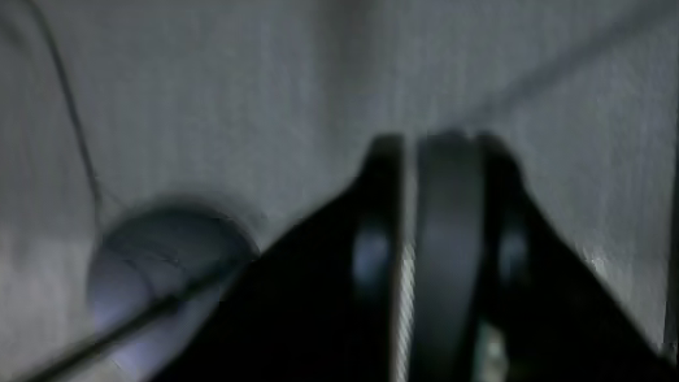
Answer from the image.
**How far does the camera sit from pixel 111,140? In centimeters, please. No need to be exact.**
50

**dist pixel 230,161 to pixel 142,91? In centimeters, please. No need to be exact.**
7

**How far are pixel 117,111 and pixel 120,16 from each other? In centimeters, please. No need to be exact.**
6

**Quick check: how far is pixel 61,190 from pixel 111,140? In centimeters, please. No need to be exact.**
5

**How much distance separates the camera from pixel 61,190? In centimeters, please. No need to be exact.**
50

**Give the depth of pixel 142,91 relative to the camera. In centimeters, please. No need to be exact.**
49

